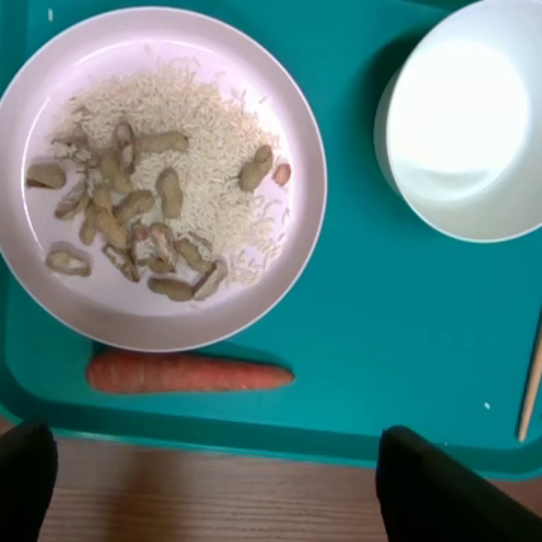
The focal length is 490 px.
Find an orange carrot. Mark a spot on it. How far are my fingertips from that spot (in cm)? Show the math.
Where the fingertips would meet: pixel (213, 445), depth ≈ 9.5 cm
Orange carrot: pixel (124, 371), depth ≈ 28.8 cm
Ahead = object depth - fingertip depth = 28.8 - 9.5 = 19.3 cm
Right of the fingertips ≈ -5.4 cm
Down from the fingertips ≈ 2.4 cm
Total distance = sqrt(ahead^2 + right^2 + down^2) = sqrt(19.3^2 + (-5.4)^2 + 2.4^2) = 20.2 cm
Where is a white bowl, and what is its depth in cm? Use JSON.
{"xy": [493, 119], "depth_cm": 28.6}
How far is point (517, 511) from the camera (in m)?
0.062
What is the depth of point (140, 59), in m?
0.261
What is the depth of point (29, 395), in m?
0.314
